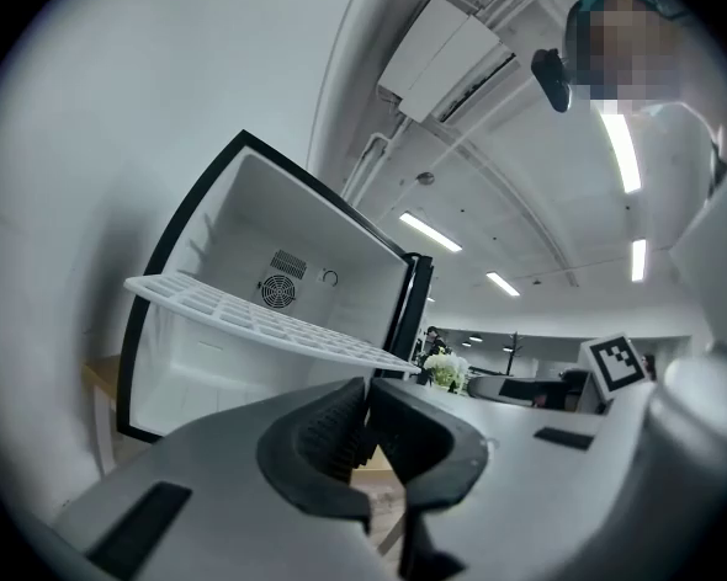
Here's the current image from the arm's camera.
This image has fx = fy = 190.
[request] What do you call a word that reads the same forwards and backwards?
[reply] A word that reads the same in both directions is called a palindrome.
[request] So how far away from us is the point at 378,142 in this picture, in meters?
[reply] I'd say 1.584 m.
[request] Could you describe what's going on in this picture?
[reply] A dark gripper is in front of an open, box-like appliance that looks like a small fridge, with a white slatted shelf sticking out of it. The room behind has a white ceiling with long lights and exposed pipes. A person with a blurred face is partly visible at the top right.
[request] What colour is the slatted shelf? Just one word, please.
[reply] White
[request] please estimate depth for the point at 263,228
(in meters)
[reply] That's 0.327 m.
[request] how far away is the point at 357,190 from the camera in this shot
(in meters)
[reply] 2.205 m.
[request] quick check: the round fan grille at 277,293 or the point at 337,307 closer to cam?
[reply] Should be the round fan grille at 277,293.
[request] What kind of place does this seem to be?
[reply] An indoor room, like a workshop or lab
